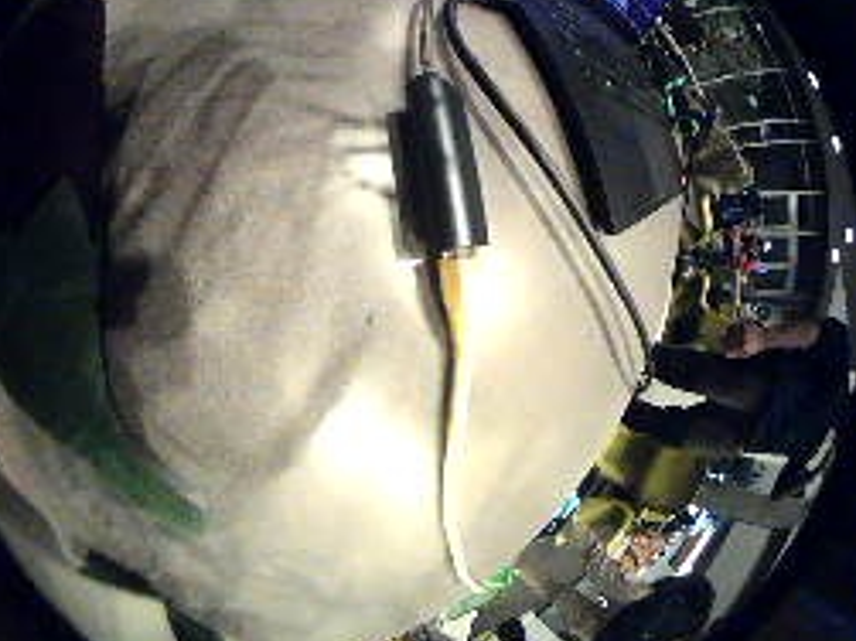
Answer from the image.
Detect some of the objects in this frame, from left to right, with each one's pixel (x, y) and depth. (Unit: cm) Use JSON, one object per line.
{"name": "black cylindrical adapter", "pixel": [448, 192], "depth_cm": 7.6}
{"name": "white cable", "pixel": [455, 271], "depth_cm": 8.4}

